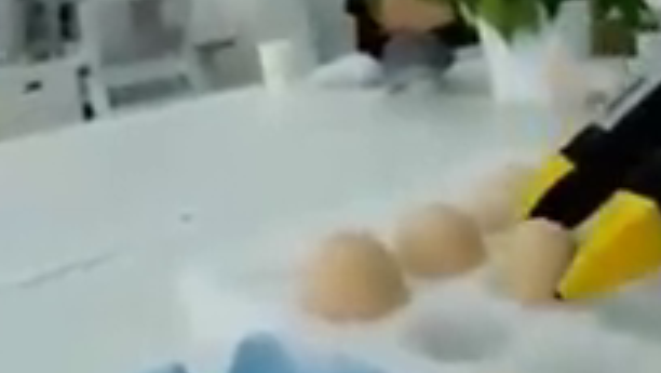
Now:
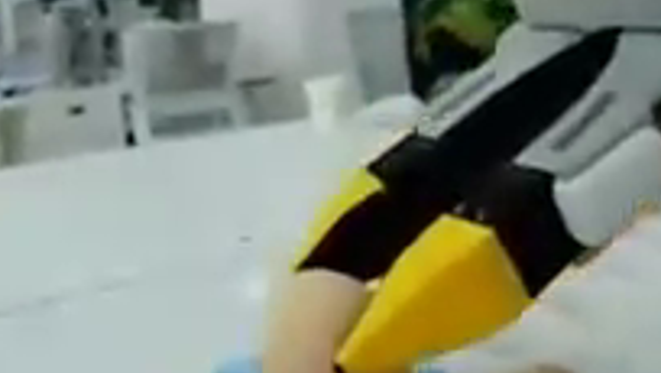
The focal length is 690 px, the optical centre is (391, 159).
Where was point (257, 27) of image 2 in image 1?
out of view
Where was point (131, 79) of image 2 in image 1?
[88, 51]
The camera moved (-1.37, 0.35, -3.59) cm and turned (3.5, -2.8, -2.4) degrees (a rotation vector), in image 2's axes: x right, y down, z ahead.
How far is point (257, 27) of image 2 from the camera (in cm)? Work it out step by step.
In image 1: out of view, so can't triangulate
Depth by eye ≈ 361.9 cm
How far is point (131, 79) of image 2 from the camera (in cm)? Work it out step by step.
In image 1: (88, 51)
Lens distortion: too large to triangulate
Depth by eye ≈ 288.2 cm
